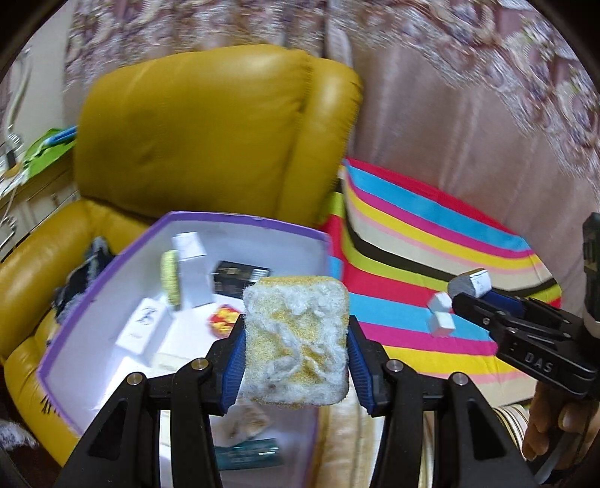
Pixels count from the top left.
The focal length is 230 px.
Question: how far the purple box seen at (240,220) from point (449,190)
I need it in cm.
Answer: 65

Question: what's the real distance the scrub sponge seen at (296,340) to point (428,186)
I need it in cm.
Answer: 71

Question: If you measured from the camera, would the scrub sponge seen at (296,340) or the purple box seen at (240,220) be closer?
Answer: scrub sponge

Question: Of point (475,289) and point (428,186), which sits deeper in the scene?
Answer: point (428,186)

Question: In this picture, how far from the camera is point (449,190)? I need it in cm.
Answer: 60

